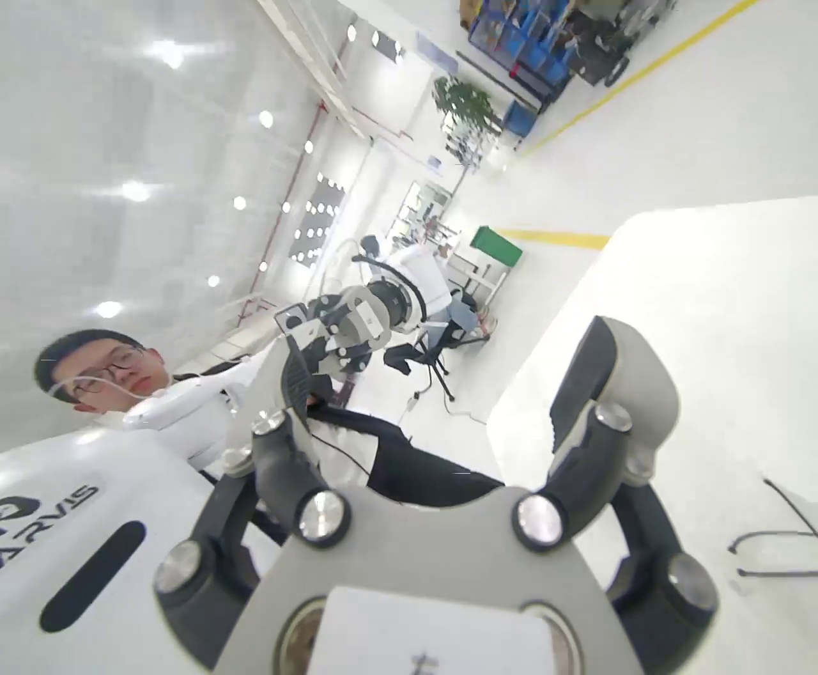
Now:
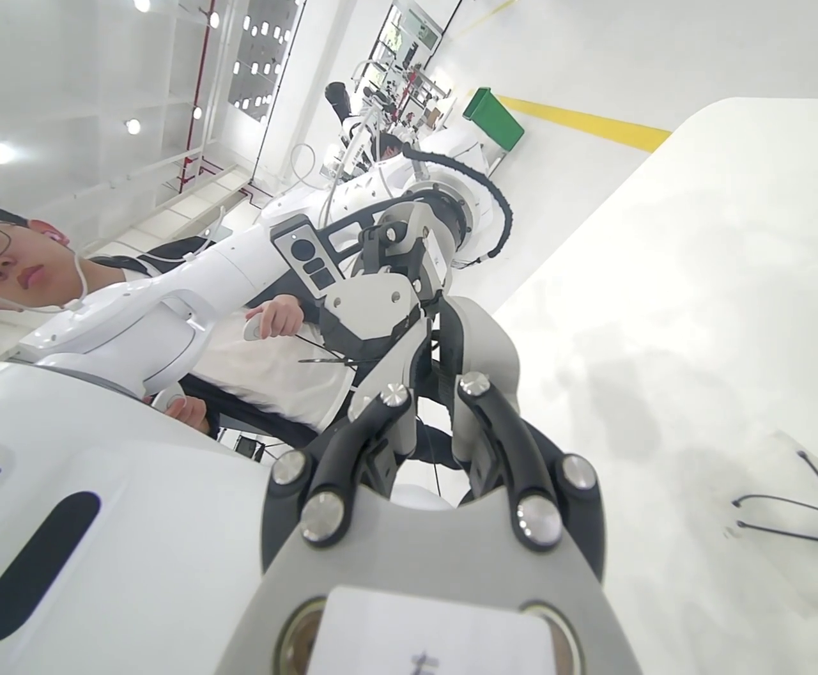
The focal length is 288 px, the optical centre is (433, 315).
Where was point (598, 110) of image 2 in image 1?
[578, 230]
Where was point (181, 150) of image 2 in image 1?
[245, 294]
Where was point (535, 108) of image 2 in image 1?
[528, 234]
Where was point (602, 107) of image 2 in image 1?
[581, 228]
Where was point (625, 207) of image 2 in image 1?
[588, 294]
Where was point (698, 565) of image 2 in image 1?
[717, 633]
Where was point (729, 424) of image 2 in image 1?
[705, 466]
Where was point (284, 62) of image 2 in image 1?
[333, 227]
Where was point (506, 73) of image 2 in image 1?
[503, 213]
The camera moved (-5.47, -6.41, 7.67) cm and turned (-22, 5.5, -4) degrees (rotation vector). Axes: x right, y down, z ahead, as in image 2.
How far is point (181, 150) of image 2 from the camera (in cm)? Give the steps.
In image 1: (245, 294)
Lens distortion: small
With the camera's turn undone = (245, 294) rotated by (22, -5.5, 4) degrees = (181, 149)
Disparity in y = 149 − 150 = -1 px, too small to triangulate
Depth ≈ 632.2 cm
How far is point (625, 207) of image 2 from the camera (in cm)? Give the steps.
In image 1: (588, 294)
Lens distortion: small
With the camera's turn undone = (588, 294) rotated by (22, -5.5, 4) degrees = (572, 189)
Disparity in x = 572 − 625 = -53 px
Pixels from centre = 572 − 433 = 139 px
Depth = (focal length × move right − pixels from centre × move ahead) ÷ disparity = (288 × (-5.47) − 139 × 7.67) ÷ (-53) = (-1575.36 − 1066.13) ÷ (-53) = -2641.49 ÷ (-53) = 49.8 cm
